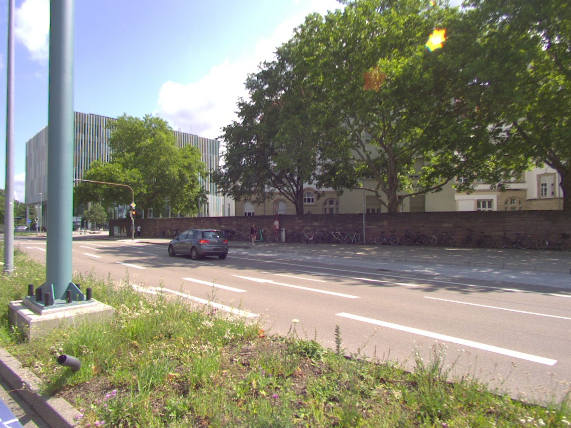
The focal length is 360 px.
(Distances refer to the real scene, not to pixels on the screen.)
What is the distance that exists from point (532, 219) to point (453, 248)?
14.5ft

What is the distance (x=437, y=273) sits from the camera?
531 inches

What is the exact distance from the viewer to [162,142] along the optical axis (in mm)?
42005

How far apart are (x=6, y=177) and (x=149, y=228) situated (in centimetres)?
3595

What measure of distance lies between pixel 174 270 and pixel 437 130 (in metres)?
15.2

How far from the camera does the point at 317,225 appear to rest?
28200 millimetres

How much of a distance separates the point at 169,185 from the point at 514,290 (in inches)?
1565

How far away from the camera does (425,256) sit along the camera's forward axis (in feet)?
58.9

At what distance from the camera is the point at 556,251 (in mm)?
20089

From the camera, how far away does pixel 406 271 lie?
46.0 feet

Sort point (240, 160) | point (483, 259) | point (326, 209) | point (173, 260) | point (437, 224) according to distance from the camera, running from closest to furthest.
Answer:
point (483, 259), point (173, 260), point (437, 224), point (240, 160), point (326, 209)

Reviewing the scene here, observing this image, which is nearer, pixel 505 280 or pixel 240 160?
pixel 505 280

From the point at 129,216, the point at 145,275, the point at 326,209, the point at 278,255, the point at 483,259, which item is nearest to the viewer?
the point at 145,275

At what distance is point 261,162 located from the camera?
2571 cm

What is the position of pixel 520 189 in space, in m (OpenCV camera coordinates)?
(29.82, -3.00, 47.28)

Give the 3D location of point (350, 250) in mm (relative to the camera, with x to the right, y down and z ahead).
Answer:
(3895, 2145, 21805)

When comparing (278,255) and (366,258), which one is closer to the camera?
(366,258)

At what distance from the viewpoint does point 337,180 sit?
2796 centimetres

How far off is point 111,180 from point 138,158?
14.4 ft

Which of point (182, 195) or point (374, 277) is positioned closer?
point (374, 277)

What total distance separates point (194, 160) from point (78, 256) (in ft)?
96.1

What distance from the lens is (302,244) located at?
28.5 meters

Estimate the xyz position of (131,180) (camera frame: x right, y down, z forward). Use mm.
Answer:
(-17295, -3632, 39109)
